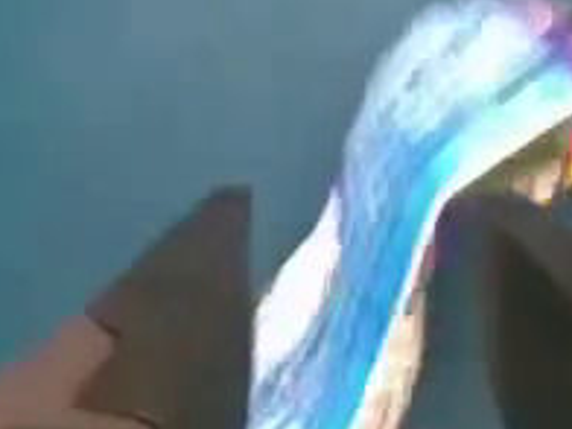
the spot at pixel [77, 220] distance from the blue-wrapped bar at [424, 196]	2.8 inches.
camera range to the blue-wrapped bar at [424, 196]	4.6 inches.
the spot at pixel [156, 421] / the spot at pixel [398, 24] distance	4.2 inches.
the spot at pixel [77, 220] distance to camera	6.4 inches.
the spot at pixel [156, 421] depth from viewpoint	2.4 inches.
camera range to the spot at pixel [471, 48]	4.8 inches.
